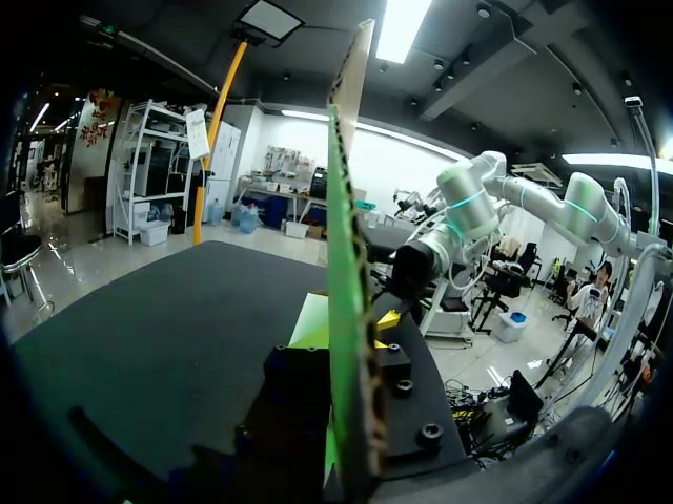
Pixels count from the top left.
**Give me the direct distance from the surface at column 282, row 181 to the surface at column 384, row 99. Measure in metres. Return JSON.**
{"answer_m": 2.85}

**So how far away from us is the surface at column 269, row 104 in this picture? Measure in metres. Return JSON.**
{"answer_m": 4.01}

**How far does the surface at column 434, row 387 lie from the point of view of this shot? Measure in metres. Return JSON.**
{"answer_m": 0.28}

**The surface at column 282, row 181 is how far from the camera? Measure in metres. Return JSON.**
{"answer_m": 4.61}

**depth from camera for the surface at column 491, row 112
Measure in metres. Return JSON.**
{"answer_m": 2.89}

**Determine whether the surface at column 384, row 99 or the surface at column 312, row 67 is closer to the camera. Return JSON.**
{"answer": "surface at column 312, row 67"}

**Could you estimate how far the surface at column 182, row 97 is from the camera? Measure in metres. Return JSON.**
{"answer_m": 2.88}

